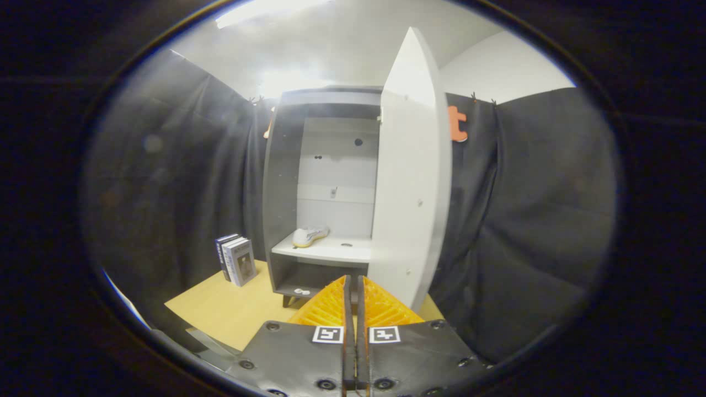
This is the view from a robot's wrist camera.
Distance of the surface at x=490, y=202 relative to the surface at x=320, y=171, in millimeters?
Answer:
Around 991 millimeters
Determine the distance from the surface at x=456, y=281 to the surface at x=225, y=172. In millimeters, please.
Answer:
Around 1759 millimeters
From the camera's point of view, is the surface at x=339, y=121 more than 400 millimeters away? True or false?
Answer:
True
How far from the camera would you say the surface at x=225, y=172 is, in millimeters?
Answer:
Around 873 millimeters
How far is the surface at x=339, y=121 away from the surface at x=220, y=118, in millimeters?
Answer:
Around 729 millimeters
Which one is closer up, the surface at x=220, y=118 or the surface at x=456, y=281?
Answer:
The surface at x=220, y=118
